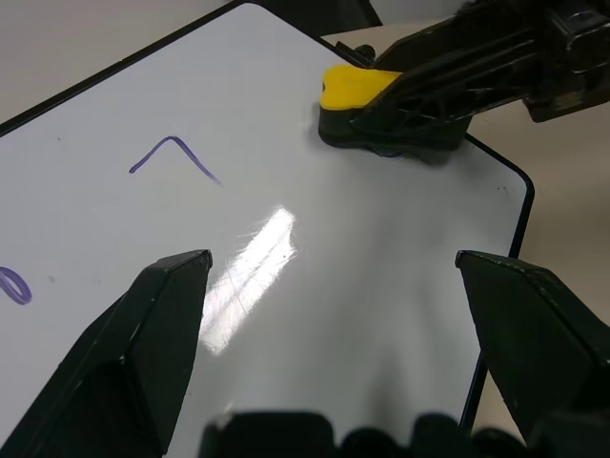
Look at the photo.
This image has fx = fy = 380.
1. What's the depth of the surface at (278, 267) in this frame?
14.4 cm.
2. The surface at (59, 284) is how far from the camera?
12.1 cm.
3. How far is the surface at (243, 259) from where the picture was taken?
14.3 cm.
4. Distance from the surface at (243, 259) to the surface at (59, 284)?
6.1 cm.
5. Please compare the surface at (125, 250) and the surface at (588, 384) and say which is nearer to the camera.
The surface at (588, 384).
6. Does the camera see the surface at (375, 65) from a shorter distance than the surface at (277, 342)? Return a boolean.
False
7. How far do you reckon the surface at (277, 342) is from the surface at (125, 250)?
6.3 cm.
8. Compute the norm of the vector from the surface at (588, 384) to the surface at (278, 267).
10.2 cm.
